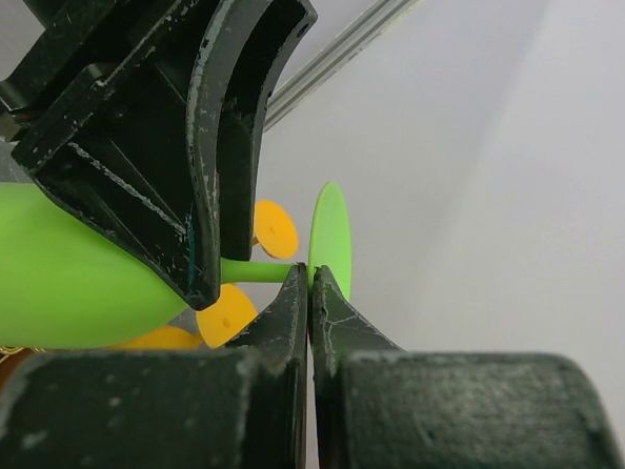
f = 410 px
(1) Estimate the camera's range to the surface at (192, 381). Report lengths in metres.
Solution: approx. 0.033 metres
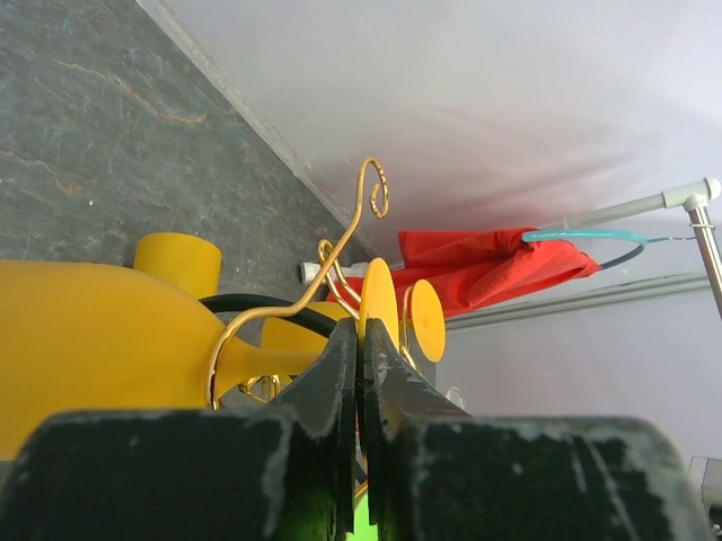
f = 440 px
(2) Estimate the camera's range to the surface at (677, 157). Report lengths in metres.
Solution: approx. 0.636 metres
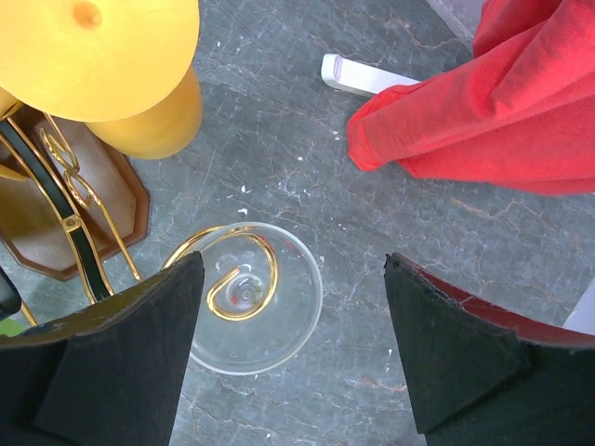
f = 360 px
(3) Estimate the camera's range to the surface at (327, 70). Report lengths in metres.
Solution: approx. 0.399 metres
